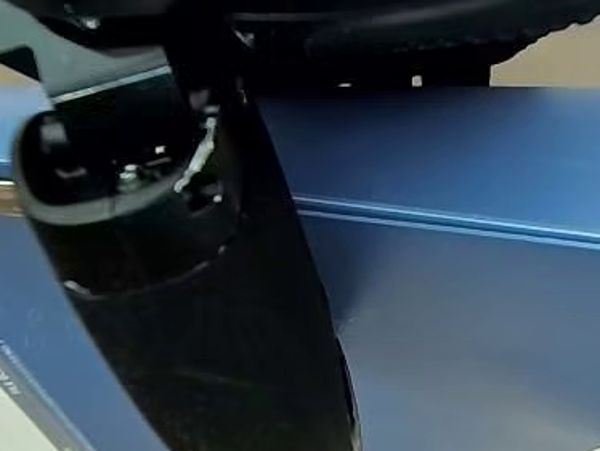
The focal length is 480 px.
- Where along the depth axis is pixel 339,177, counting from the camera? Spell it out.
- eight centimetres
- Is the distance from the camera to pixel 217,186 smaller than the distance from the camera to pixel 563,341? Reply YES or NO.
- YES
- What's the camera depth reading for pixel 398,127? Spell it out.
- nine centimetres
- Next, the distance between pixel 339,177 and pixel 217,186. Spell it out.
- three centimetres
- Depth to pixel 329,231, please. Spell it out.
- eight centimetres
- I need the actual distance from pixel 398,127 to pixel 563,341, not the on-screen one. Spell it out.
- five centimetres
